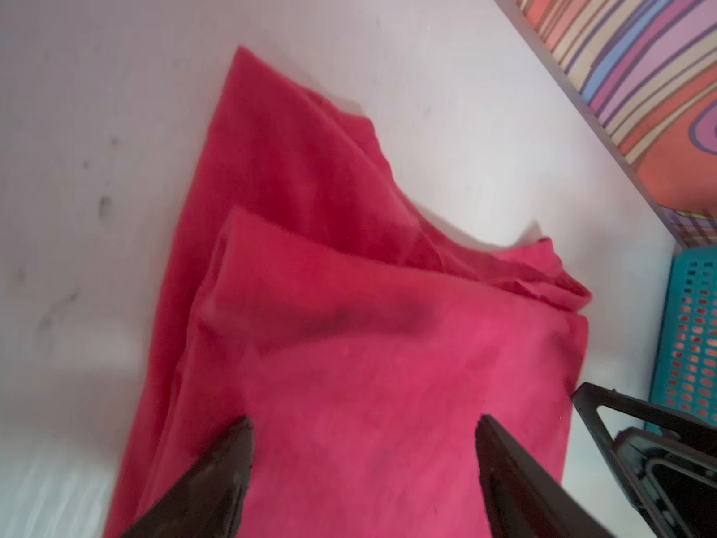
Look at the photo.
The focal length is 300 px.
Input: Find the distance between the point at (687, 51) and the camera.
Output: Roughly 20.6 cm.
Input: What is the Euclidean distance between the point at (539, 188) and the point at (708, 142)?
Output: Roughly 22.1 cm.
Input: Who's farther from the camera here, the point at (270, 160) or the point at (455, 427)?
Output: The point at (455, 427).
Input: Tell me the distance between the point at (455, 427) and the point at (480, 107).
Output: Roughly 16.1 cm.
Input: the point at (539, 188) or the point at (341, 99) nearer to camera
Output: The point at (341, 99).
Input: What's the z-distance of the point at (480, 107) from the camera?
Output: Roughly 16.8 cm.
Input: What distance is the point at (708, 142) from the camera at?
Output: Roughly 27.5 cm.
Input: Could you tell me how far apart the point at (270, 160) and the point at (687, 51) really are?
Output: Roughly 30.0 cm.
